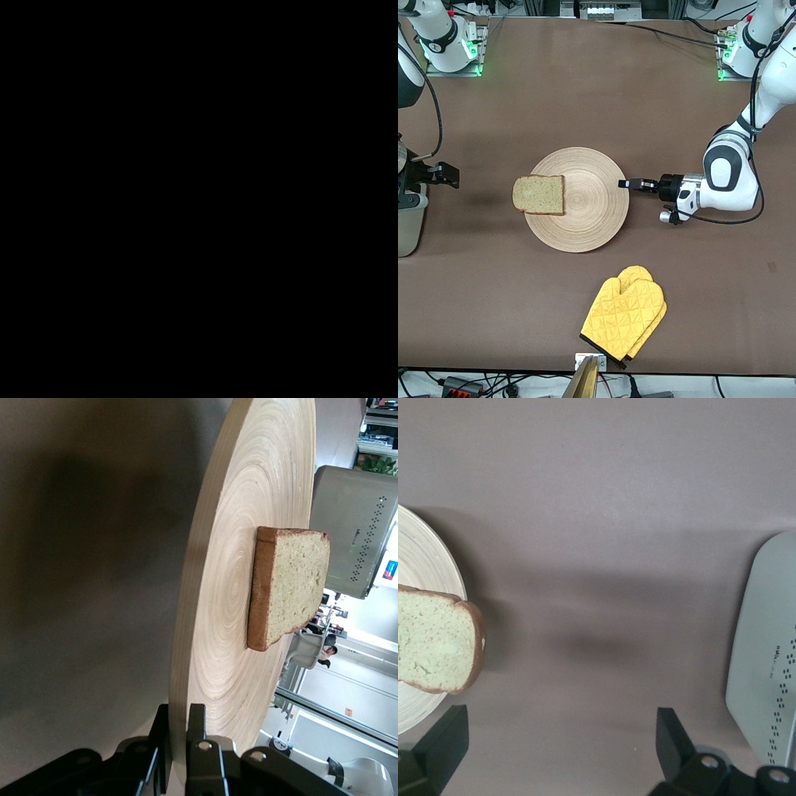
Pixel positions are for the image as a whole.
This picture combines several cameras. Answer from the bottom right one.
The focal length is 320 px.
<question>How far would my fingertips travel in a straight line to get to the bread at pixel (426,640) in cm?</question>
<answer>31.4</answer>
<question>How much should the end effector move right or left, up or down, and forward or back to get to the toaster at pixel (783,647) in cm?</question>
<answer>right by 18.1, up by 0.4 and forward by 10.9</answer>
